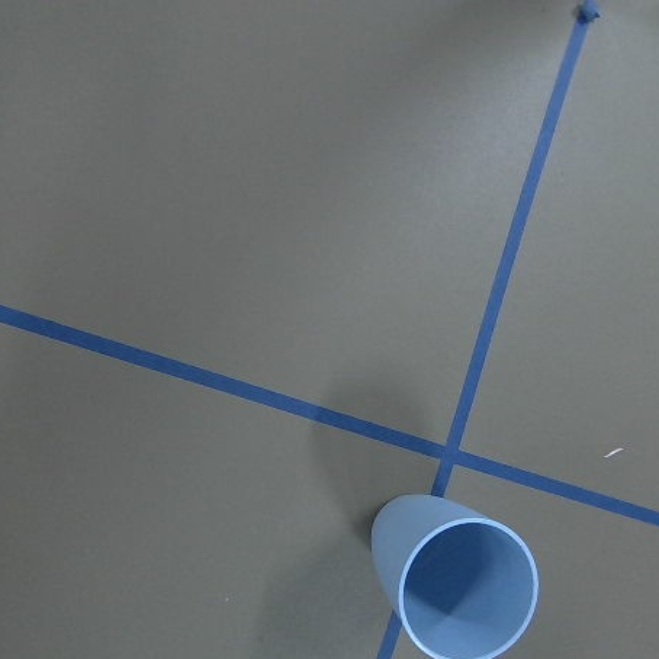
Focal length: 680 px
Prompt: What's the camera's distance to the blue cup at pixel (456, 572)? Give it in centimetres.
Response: Around 43.0 centimetres.

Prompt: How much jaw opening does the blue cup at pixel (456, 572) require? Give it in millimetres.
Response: Around 77 millimetres.

